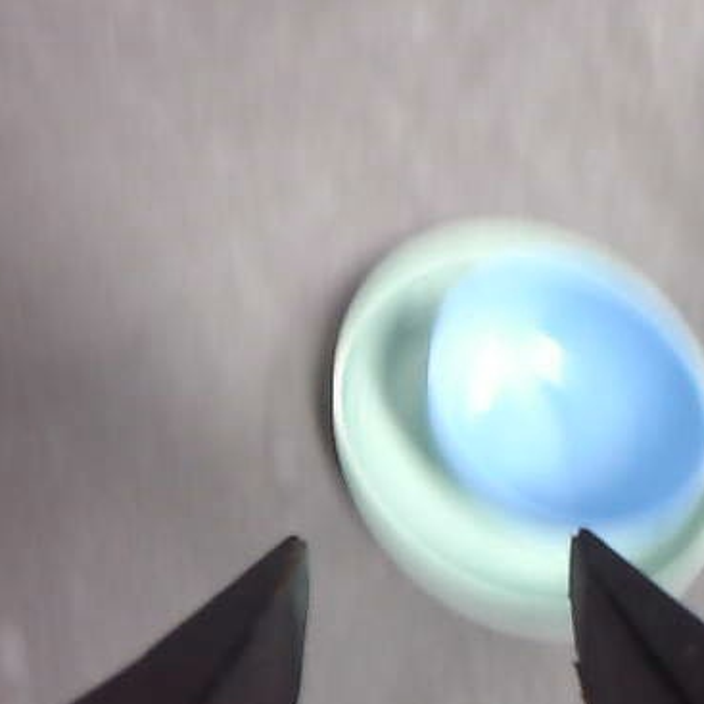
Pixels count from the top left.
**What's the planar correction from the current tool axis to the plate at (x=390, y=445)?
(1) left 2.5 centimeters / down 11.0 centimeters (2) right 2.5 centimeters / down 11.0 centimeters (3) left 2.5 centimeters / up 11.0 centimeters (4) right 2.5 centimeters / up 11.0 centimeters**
1

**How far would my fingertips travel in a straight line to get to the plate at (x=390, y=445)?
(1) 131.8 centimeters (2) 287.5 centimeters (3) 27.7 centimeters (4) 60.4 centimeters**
3

